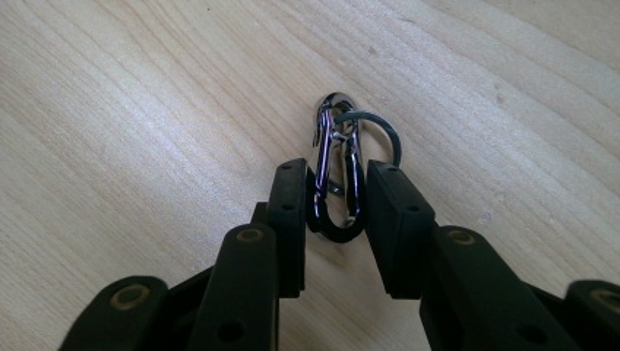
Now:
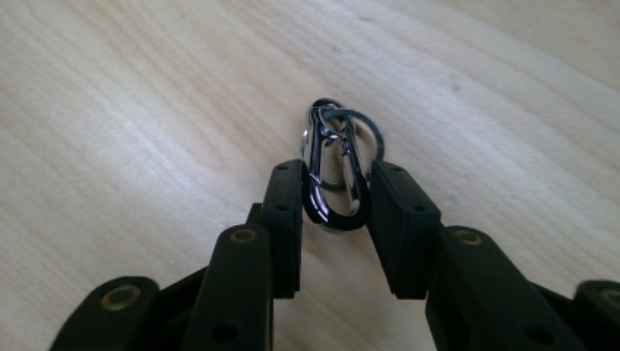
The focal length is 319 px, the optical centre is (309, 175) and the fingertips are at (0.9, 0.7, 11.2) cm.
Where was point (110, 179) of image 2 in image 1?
[129, 180]
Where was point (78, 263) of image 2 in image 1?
[97, 265]
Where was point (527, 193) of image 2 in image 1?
[567, 214]
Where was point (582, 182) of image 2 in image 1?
out of view
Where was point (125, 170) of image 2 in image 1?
[144, 172]
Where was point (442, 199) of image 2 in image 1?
[475, 217]
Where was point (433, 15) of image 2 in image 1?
[481, 17]
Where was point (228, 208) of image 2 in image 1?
[248, 214]
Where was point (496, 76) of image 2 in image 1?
[544, 88]
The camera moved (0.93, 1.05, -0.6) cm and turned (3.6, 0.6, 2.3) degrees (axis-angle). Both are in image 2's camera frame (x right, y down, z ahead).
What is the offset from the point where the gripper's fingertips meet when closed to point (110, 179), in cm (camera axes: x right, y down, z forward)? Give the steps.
Match in image 1: (129, 180)
Lens distortion: small
With the camera's turn undone = (129, 180) rotated by (-3.6, -0.6, -2.3) degrees = (125, 208)
Parallax in y = 208 − 179 = 29 px
Pixels from centre = 208 − 175 = 33 px
Depth = (focal length × move down − pixels from centre × move ahead) / parallax = (319 × 1.05 − 33 × (-0.6)) / 29 = (334.95 − (-19.8)) / 29 = 354.75 / 29 = 12.2 cm
Right of the camera = (x − centre x) × depth / focal length = (110 − 309) × 12.2 / 319 = -7.6 cm
Down from the camera = (y − centre y) × depth / focal length = (179 − 175) × 12.2 / 319 = 0.2 cm
Offset = (right, down, depth) − fingertips = (-7.6, 0.2, 12.2) − (0.9, 0.7, 11.2) = (-8.5, -0.5, 1.0) cm
Between the fingers? no
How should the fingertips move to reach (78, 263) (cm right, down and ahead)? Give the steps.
Match in image 1: (97, 265)
Lens distortion: small
With the camera's turn undone = (97, 265) rotated by (-3.6, -0.6, -2.3) degrees = (92, 297)
Parallax in y = 297 − 263 = 34 px
Pixels from centre = 297 − 175 = 122 px
Depth = (focal length × move down − pixels from centre × move ahead) / parallax = (319 × 1.05 − 122 × (-0.6)) / 34 = (334.95 − (-73.2)) / 34 = 408.15 / 34 = 12.0 cm
Right of the camera = (x − centre x) × depth / focal length = (78 − 309) × 12.0 / 319 = -8.7 cm
Down from the camera = (y − centre y) × depth / focal length = (263 − 175) × 12.0 / 319 = 3.3 cm
Offset = (right, down, depth) − fingertips = (-8.7, 3.3, 12.0) − (0.9, 0.7, 11.2) = (-9.6, 2.6, 0.8) cm
Between the fingers? no
